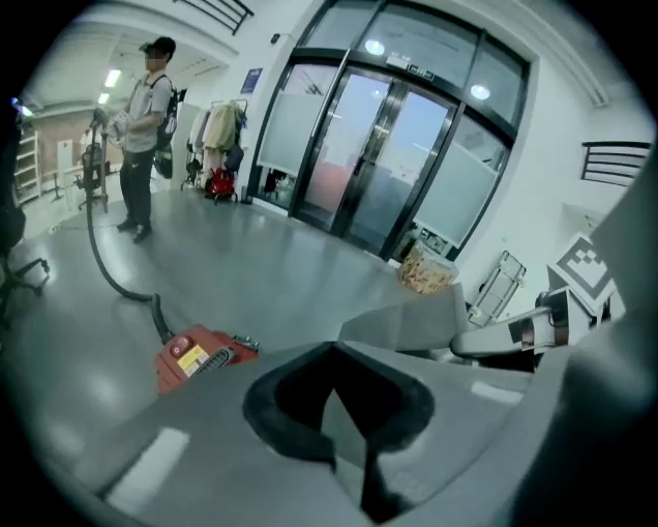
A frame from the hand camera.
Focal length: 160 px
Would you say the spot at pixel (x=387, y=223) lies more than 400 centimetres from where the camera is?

Nope

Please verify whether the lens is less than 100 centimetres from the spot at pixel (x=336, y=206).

Nope

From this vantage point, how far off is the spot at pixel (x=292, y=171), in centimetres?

217.5 centimetres

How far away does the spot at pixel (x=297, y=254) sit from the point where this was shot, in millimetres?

1557 millimetres

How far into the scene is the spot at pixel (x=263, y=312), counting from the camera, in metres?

0.866 metres

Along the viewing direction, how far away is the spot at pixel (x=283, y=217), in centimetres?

231.0 centimetres

